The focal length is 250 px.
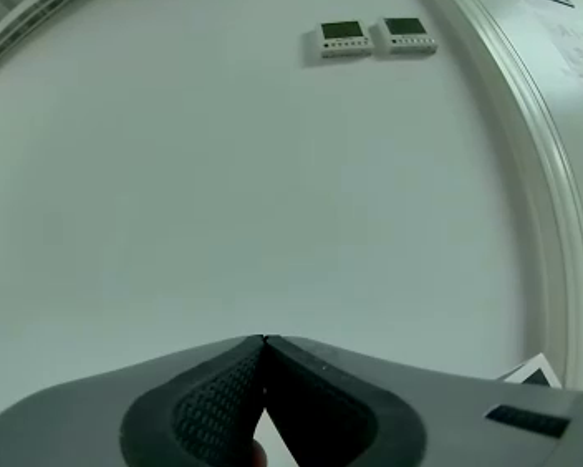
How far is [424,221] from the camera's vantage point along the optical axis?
283mm

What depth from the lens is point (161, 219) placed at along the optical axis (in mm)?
324

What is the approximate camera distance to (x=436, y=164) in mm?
295

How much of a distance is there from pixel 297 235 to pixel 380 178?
125 millimetres

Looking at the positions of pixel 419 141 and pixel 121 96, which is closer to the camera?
pixel 419 141

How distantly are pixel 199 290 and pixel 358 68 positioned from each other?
1.292 ft

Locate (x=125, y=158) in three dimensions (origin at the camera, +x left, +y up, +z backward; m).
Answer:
(0.281, 0.127, -0.358)

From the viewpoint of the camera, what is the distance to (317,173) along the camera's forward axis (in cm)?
31.0

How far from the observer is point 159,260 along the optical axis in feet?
1.021

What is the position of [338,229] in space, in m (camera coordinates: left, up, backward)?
(-0.055, 0.005, -0.292)

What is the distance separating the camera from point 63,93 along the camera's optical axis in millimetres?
448

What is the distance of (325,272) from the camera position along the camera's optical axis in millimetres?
284

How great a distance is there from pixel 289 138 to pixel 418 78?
22.3 cm

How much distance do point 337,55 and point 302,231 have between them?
0.288 metres

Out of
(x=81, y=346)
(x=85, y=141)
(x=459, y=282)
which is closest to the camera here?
(x=459, y=282)

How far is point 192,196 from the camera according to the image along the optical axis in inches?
12.78

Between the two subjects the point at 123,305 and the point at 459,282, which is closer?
the point at 459,282

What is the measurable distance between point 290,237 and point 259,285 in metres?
0.068

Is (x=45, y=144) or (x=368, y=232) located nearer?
(x=368, y=232)

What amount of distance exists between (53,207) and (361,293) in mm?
561

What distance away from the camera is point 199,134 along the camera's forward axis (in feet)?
1.132

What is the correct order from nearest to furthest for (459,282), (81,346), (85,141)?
1. (459,282)
2. (81,346)
3. (85,141)

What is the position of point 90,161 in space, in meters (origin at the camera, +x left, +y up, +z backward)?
(0.376, 0.134, -0.371)
